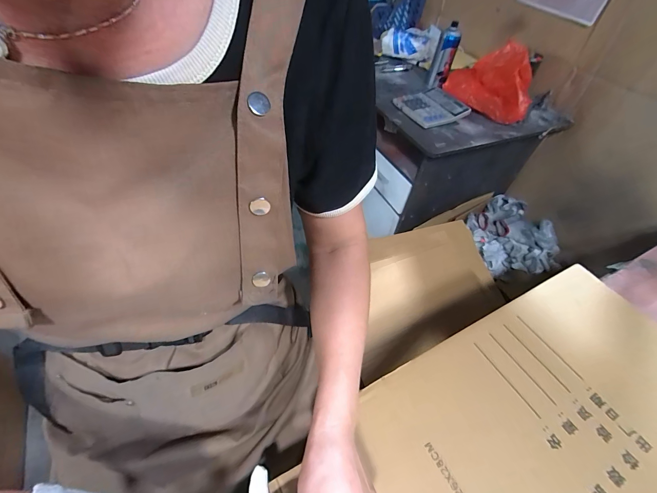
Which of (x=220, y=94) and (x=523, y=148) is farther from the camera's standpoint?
(x=523, y=148)

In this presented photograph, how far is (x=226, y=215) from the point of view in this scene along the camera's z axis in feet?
0.706

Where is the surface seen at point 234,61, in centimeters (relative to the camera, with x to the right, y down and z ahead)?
(-5.4, -10.7, 17.7)

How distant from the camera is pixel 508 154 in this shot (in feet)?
3.710

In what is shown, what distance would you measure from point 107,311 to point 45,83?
146 millimetres

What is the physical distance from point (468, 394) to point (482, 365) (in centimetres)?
5.3

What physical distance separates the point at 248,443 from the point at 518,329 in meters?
0.438

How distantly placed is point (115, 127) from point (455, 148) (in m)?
0.877

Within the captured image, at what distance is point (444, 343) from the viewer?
471 mm

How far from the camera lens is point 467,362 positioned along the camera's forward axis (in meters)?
0.449

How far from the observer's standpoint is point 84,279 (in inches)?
7.69

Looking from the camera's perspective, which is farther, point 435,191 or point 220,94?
point 435,191

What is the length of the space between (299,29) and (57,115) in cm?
14.0

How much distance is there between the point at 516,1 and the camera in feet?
3.808

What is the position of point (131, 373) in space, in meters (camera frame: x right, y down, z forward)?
(-0.202, 0.130, 0.315)

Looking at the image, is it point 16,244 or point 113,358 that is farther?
point 113,358

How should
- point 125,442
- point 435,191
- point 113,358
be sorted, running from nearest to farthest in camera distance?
1. point 113,358
2. point 125,442
3. point 435,191

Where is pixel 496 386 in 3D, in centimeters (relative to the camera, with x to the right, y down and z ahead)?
(23.6, 19.7, 43.1)

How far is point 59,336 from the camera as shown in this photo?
0.747ft

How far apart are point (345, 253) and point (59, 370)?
0.332m

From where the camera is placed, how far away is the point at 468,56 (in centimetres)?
135.8

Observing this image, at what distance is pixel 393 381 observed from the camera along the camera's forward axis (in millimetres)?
415

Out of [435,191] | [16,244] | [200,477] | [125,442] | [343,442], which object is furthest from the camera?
[435,191]
